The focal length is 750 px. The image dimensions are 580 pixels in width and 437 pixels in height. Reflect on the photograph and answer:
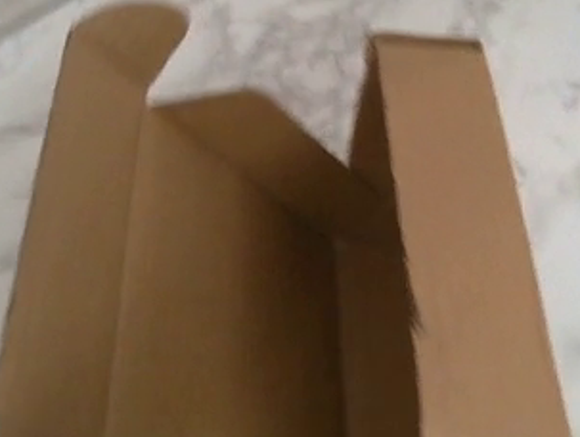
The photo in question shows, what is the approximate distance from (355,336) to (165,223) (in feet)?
0.462

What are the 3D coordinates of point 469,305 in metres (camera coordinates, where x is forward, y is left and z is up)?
(0.259, -0.063, -0.030)

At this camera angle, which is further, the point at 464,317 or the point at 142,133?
the point at 142,133

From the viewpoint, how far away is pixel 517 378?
0.247 m

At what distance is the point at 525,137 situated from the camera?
1.666ft

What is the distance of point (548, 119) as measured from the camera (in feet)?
1.695

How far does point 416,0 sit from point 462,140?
1.050 ft

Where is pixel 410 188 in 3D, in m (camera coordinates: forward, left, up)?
(0.283, -0.046, 0.011)

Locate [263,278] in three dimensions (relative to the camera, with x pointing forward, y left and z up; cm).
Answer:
(39.1, 1.4, -3.1)

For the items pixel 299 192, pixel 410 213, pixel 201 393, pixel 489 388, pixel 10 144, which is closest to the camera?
pixel 489 388

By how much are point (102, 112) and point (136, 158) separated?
27 mm

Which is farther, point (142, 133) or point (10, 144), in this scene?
point (10, 144)

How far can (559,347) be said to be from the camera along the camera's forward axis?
420 millimetres

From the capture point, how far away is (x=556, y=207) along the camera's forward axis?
0.474m

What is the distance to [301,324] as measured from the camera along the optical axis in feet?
1.326

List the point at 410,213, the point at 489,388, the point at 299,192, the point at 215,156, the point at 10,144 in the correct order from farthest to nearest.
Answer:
1. the point at 10,144
2. the point at 299,192
3. the point at 215,156
4. the point at 410,213
5. the point at 489,388

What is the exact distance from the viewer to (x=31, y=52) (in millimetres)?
562

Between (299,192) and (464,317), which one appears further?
(299,192)

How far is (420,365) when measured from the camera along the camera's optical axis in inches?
9.58

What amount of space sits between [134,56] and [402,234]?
154 millimetres

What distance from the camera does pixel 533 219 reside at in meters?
0.470

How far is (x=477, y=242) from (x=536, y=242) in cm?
20.3

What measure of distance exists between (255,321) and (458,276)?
5.36 inches
